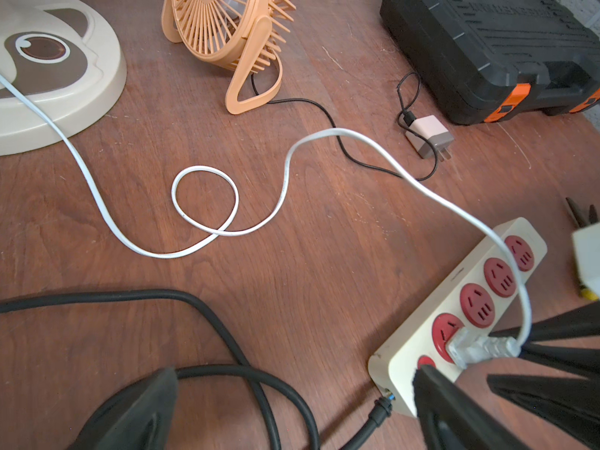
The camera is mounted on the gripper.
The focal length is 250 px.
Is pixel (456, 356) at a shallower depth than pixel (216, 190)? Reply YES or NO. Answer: YES
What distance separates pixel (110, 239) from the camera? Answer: 201 millimeters
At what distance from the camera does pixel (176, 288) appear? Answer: 197 millimeters
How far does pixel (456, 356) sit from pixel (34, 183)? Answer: 362 millimeters
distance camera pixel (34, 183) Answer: 206 millimeters
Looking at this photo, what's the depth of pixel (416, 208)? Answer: 289 millimeters
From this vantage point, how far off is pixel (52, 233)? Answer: 193 millimeters
